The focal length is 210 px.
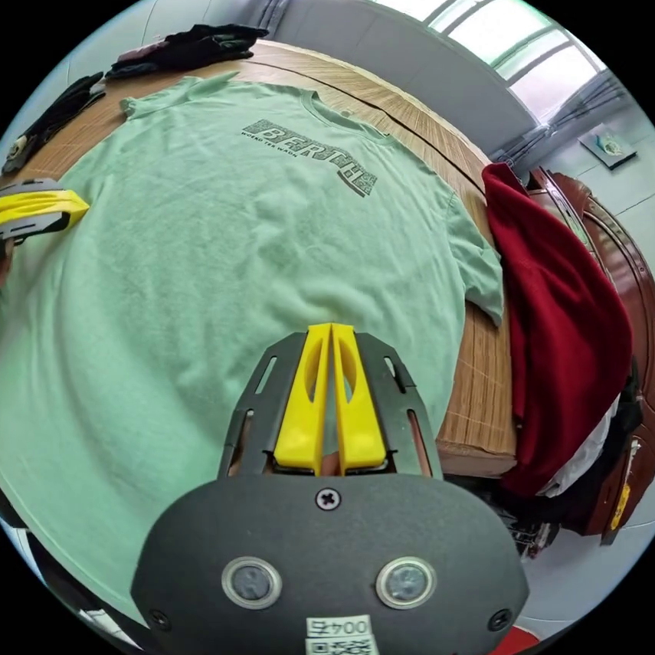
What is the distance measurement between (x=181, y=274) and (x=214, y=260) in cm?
3.8

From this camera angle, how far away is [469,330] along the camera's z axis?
0.350 m

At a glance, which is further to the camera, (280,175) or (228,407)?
(280,175)

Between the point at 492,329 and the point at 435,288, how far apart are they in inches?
8.12

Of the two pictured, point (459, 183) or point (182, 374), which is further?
point (459, 183)

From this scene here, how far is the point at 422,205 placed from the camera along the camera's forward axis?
40.2 cm

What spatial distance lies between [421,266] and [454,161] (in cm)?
75.8

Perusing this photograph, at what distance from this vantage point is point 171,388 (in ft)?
0.527

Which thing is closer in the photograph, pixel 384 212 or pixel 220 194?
pixel 220 194

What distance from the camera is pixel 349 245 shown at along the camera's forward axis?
0.288m

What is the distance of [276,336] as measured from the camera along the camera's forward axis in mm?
214

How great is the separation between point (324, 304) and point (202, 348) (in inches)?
5.48

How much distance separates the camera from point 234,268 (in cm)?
21.6

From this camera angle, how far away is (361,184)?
0.344m

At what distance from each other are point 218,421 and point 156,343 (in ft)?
0.310

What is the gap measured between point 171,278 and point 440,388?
363mm

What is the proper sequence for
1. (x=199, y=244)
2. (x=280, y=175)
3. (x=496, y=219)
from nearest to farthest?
(x=199, y=244) < (x=280, y=175) < (x=496, y=219)

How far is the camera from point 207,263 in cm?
20.6

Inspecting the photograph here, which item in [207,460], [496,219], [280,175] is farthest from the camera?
[496,219]

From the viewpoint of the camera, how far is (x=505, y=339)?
1.316 ft

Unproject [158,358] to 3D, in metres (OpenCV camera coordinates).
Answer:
(-0.157, 0.027, 0.162)

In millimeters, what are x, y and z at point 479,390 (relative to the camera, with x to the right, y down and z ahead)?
(277, 112, 321)

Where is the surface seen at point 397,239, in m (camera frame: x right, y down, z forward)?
(0.116, -0.148, 0.331)
